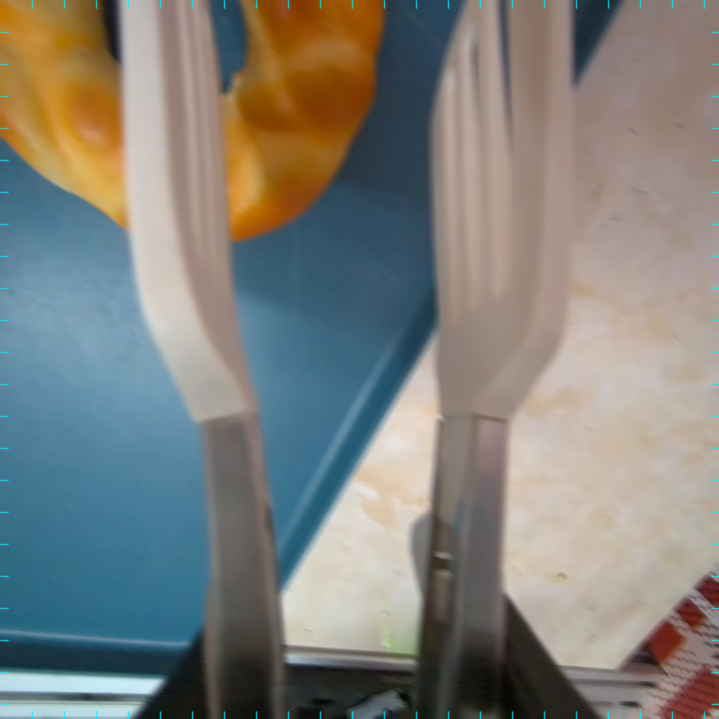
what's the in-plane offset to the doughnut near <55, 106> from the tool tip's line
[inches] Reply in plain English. Roughly 2.7 in to the left and 3.7 in up.
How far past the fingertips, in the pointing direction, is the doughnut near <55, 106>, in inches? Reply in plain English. Looks like 1.8 in.
